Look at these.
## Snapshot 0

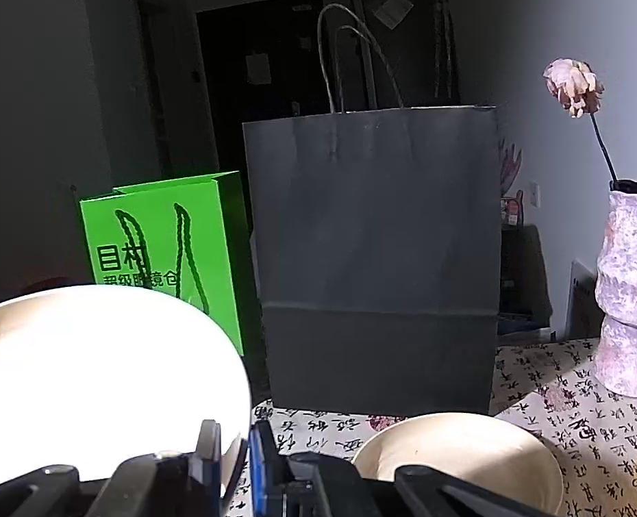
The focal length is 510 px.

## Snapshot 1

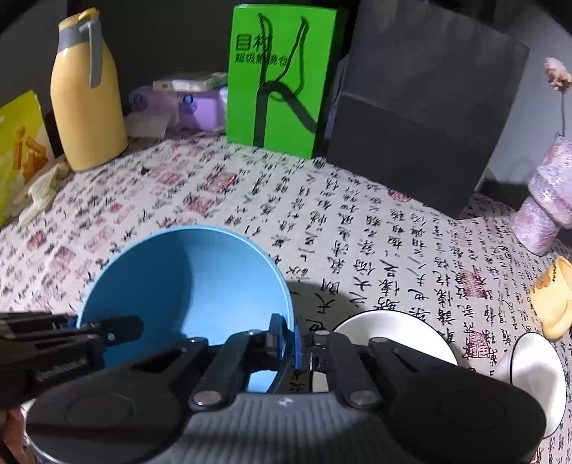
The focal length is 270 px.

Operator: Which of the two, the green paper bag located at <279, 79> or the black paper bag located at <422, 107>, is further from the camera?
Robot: The green paper bag is farther.
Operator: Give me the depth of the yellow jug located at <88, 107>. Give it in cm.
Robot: The camera is 31.4 centimeters from the yellow jug located at <88, 107>.
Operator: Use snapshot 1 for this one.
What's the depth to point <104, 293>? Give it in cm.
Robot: Estimated at 15.5 centimeters.
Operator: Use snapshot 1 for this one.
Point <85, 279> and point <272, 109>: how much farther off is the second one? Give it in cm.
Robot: Point <272, 109> sits 16.9 centimeters further back.
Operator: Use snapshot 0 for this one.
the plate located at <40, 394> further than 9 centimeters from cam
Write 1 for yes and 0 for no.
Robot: 1
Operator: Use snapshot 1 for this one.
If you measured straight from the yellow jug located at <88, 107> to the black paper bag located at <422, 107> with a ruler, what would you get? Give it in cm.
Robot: About 55.6 centimeters, straight-line.
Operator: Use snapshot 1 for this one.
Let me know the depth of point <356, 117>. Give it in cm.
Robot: Looks like 37.5 centimeters.
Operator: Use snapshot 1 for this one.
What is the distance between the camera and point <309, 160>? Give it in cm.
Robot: Depth: 45.6 centimeters.
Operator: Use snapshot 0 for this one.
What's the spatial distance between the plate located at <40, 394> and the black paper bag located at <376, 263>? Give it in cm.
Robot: Looks like 38.1 centimeters.
